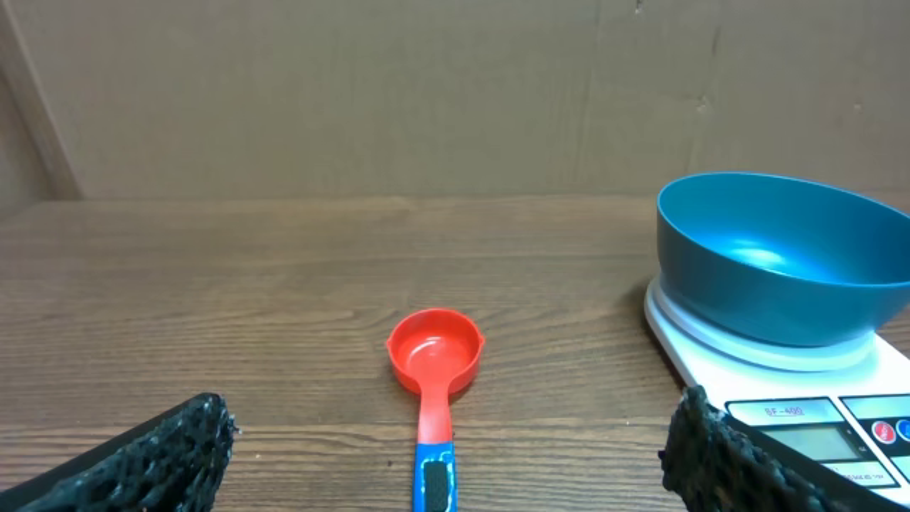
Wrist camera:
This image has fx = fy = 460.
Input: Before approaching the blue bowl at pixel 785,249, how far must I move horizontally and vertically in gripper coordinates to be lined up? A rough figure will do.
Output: 274 millimetres to the right, 90 millimetres down
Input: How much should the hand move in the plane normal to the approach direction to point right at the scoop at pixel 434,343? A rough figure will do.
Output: 16 millimetres to the left, 134 millimetres down
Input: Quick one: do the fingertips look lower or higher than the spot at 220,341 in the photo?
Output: lower
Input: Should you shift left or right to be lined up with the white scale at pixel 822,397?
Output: right
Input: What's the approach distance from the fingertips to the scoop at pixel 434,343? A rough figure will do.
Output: ~205 millimetres
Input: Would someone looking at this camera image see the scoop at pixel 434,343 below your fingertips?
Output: no
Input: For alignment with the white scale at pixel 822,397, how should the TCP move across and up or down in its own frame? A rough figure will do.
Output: 227 millimetres to the right, 131 millimetres down
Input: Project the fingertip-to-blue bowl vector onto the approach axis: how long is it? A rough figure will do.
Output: ~276 millimetres
